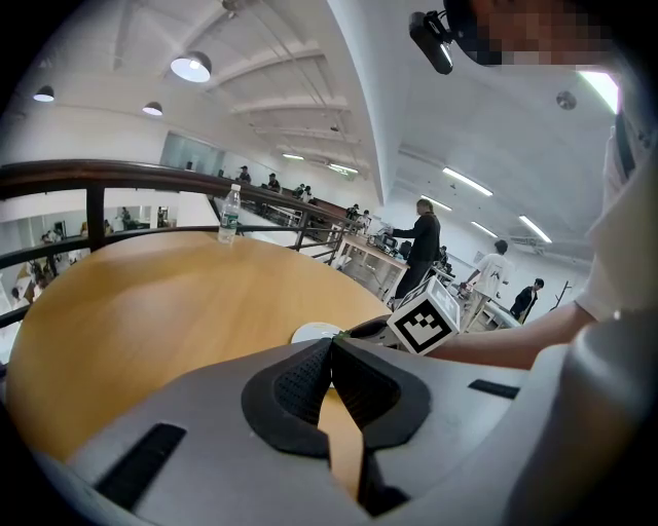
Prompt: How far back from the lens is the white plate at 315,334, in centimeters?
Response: Roughly 32.0 centimeters from the viewpoint.

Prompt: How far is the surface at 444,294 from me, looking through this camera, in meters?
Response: 0.185 meters.

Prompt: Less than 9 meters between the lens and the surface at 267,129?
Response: yes

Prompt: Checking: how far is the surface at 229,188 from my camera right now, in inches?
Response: About 23.2 inches.

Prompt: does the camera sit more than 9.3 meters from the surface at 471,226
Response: no

